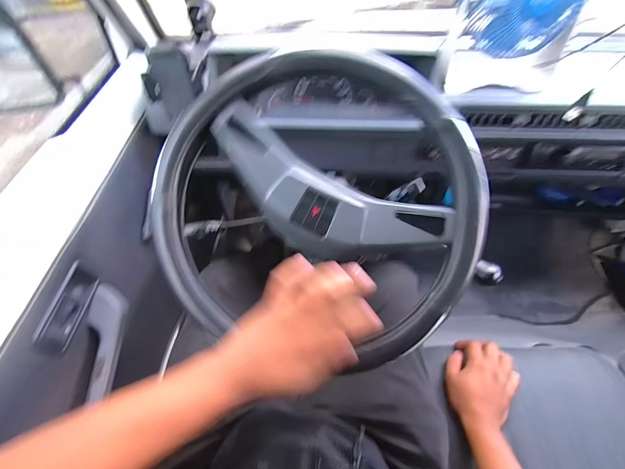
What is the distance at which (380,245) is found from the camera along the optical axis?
38.6cm

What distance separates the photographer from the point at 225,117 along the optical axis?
1.244 ft

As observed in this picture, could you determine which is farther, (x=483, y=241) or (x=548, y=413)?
(x=548, y=413)

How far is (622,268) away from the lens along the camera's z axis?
109.3 centimetres

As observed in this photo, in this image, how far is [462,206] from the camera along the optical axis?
1.174ft

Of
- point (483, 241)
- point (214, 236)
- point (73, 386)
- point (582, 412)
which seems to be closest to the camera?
point (483, 241)

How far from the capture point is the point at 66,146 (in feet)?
1.387

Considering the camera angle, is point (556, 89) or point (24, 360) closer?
point (24, 360)

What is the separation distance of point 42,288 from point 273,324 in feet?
0.962

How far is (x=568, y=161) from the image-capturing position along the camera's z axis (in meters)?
0.583

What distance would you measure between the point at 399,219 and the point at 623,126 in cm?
46.8

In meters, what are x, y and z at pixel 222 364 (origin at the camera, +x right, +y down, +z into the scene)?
(-0.094, 0.135, 0.312)

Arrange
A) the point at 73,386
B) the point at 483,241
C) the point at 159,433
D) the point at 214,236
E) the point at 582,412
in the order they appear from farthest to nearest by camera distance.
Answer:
the point at 214,236, the point at 582,412, the point at 73,386, the point at 483,241, the point at 159,433

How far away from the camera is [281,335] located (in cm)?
31.7

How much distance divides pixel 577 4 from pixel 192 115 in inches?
23.22

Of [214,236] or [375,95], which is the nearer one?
[375,95]

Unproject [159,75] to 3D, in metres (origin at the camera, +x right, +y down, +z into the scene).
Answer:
(-0.238, -0.247, 0.468)

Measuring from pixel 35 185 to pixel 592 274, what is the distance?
59.95 inches

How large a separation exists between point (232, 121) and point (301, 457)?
40.3 centimetres

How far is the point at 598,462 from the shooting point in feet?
1.461

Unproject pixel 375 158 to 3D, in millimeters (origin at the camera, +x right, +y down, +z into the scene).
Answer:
(128, -155, 611)

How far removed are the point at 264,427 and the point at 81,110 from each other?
529mm

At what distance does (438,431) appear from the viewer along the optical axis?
1.314 ft
